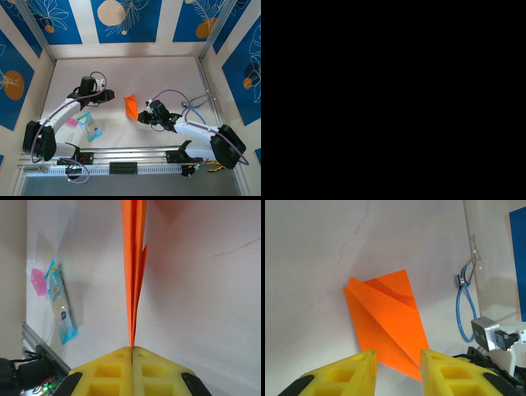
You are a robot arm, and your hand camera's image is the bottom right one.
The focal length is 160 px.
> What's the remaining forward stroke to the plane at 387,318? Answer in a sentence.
Along where the gripper points, the separation between its tips and the plane at 387,318 is 12 cm.
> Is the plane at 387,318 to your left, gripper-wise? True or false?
true
